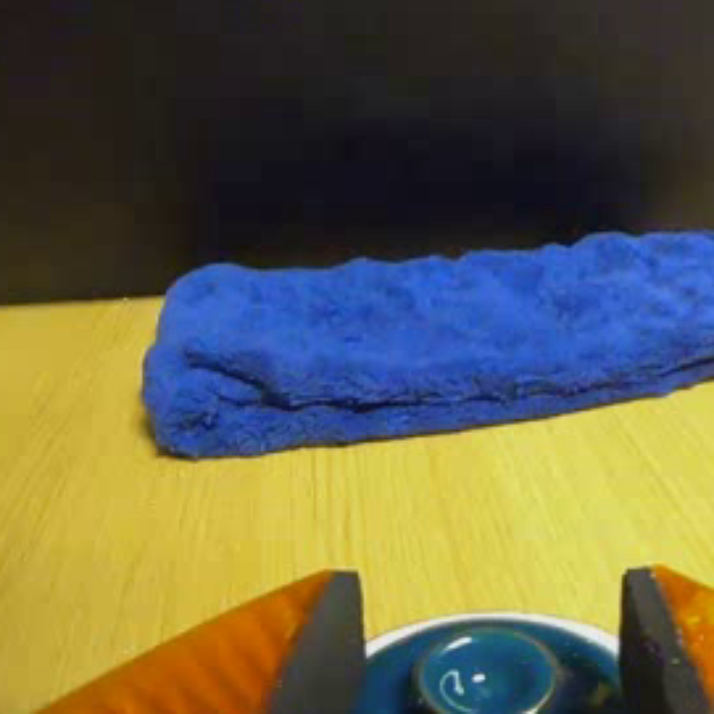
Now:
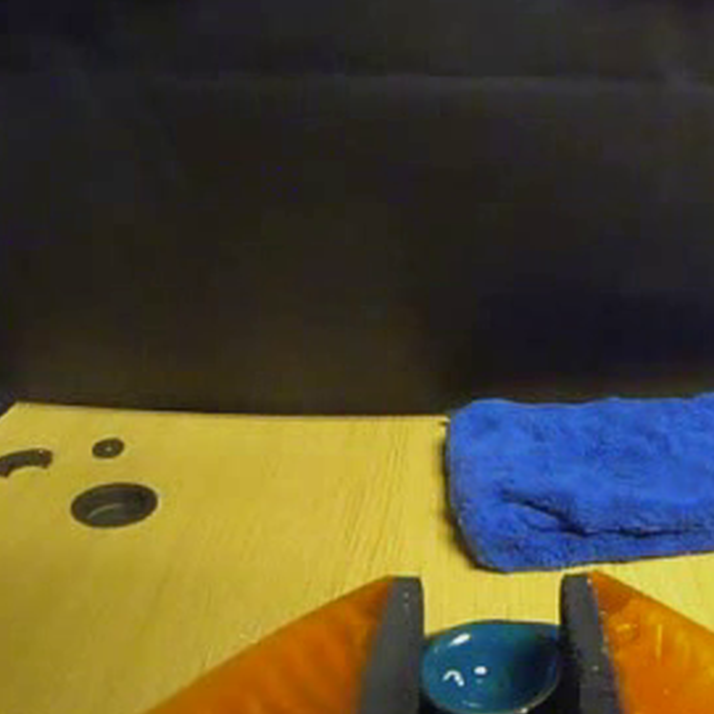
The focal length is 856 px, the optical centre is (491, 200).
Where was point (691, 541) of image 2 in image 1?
[427, 416]
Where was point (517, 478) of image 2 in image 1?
[209, 339]
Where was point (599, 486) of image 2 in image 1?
[308, 346]
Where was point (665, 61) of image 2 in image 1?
out of view
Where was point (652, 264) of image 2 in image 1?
[377, 92]
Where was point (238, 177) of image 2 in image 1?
out of view
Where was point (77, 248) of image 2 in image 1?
out of view
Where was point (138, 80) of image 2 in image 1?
out of view
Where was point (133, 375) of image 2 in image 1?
out of view
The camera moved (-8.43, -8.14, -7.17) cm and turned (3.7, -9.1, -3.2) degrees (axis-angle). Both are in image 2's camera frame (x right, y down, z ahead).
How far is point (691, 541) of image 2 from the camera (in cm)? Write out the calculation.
Match in image 1: (427, 416)
Lens distortion: too large to triangulate
Depth by eye ≈ 41.6 cm
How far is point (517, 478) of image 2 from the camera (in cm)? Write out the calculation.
Match in image 1: (209, 339)
Lens distortion: too large to triangulate
Depth by eye ≈ 44.3 cm
